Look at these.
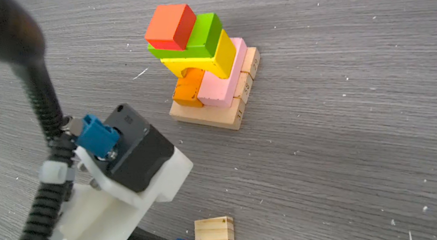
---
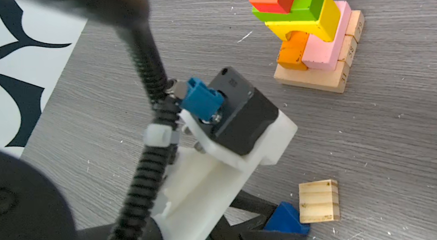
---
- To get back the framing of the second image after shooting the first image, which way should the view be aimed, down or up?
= down
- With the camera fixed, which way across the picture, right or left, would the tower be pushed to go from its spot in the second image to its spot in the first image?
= left
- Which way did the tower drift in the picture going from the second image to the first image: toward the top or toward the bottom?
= toward the bottom
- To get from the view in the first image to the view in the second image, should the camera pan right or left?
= left
